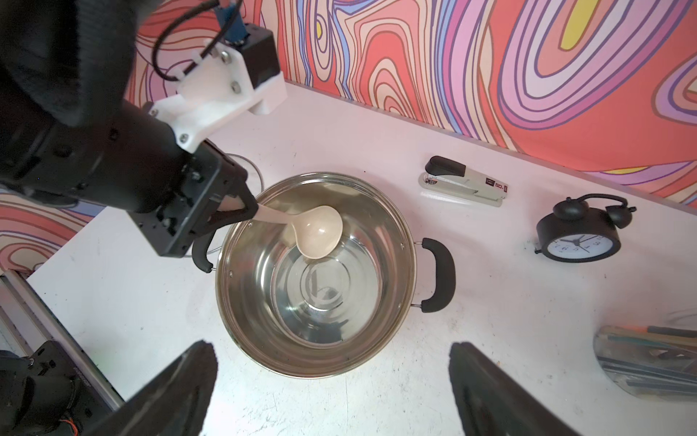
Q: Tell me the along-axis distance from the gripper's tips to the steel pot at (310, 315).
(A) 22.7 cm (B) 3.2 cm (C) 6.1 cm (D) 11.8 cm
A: (A) 22.7 cm
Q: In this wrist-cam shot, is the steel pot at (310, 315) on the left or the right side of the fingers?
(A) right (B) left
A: (B) left
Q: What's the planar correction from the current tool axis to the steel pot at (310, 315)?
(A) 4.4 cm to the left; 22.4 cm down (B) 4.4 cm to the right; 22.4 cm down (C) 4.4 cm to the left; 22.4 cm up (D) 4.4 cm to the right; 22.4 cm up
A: (A) 4.4 cm to the left; 22.4 cm down
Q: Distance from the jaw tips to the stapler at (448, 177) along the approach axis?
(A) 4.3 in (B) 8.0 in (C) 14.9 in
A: (C) 14.9 in
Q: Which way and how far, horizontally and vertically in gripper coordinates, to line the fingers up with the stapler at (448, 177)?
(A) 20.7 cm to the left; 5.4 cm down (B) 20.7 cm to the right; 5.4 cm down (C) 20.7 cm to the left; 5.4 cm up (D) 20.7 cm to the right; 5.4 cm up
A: (B) 20.7 cm to the right; 5.4 cm down
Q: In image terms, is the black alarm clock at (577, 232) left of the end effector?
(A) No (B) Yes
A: (A) No
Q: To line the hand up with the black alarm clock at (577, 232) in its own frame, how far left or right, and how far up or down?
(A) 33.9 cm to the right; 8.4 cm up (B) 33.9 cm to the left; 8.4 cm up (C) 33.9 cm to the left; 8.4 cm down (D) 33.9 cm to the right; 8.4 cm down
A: (D) 33.9 cm to the right; 8.4 cm down
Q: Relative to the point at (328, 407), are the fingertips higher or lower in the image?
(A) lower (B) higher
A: (B) higher
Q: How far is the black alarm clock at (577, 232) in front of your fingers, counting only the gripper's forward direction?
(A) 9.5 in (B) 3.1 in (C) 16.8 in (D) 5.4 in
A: (A) 9.5 in
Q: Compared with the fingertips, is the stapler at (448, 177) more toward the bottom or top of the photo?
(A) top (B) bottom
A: (A) top
